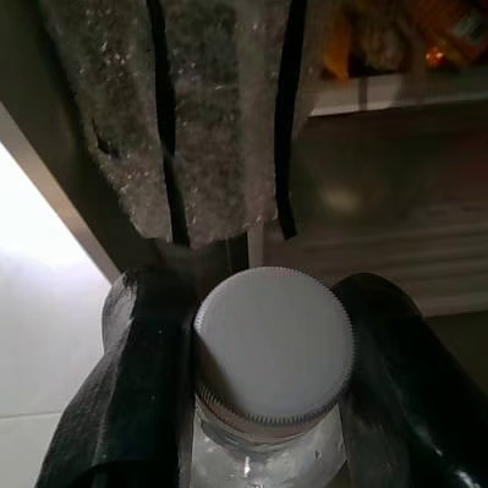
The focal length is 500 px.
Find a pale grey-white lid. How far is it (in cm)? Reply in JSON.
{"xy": [272, 328], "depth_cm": 7.9}
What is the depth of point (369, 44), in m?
0.432
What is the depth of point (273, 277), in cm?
8.4
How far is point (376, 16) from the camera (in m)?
0.414
